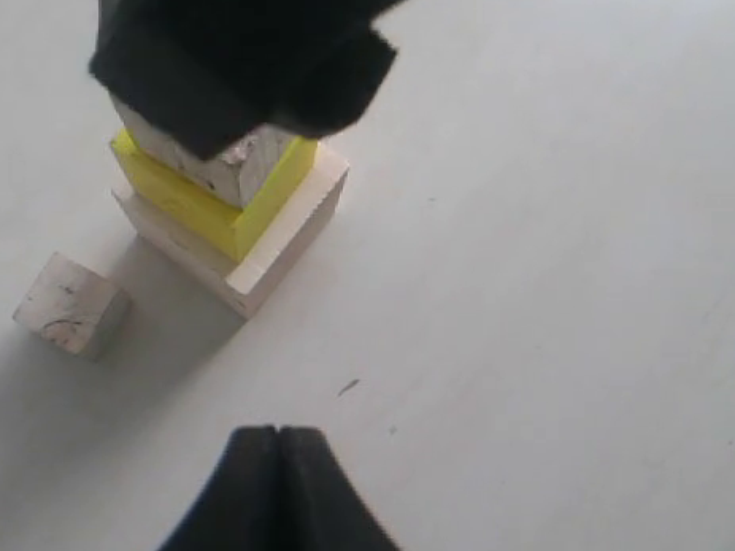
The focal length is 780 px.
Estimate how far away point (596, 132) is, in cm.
44.9
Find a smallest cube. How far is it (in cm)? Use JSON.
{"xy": [76, 308], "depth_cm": 38.5}
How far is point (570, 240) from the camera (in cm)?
43.6
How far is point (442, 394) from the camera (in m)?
0.419
